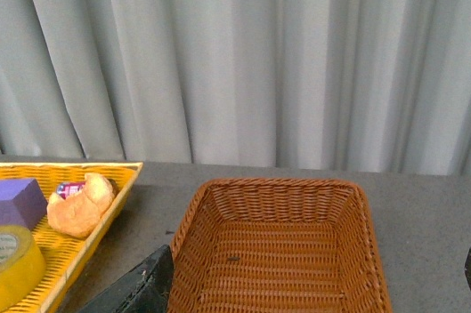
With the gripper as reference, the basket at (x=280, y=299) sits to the left.
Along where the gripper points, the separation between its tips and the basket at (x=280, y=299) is 0.21 metres.
